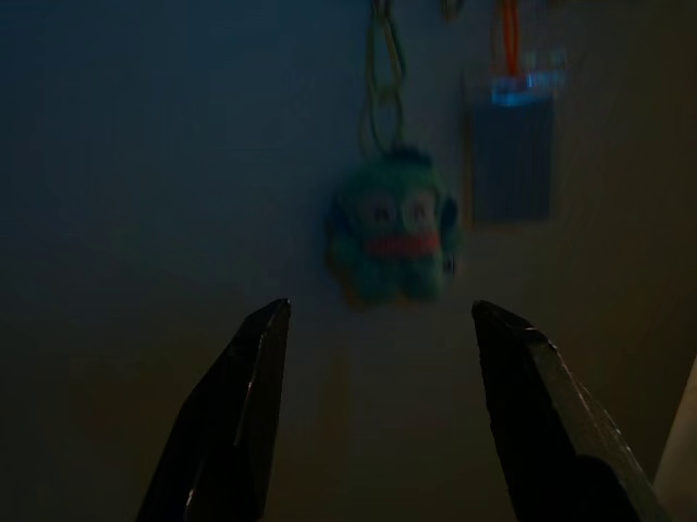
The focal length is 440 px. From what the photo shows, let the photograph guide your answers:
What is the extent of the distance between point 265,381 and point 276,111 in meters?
0.196

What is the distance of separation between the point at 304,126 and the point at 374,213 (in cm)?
6.5

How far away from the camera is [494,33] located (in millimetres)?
257

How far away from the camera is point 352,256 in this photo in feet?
0.876

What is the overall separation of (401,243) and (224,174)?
11.0 centimetres

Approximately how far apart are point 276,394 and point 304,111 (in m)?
0.192

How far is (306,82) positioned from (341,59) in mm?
24

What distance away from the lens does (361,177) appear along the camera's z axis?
256 mm

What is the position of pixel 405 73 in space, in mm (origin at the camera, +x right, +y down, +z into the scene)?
(33, -111, 255)

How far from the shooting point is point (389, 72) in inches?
9.96

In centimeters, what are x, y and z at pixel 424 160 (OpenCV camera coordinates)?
(4.6, -6.3, 27.0)

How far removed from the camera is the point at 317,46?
9.45 inches

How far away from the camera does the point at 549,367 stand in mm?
76

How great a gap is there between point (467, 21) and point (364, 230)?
136mm

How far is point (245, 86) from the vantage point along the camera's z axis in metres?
0.238

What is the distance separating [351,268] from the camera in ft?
0.894

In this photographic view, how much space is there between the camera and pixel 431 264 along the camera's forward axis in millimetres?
267

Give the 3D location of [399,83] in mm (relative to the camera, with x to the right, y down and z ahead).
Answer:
(29, -106, 256)
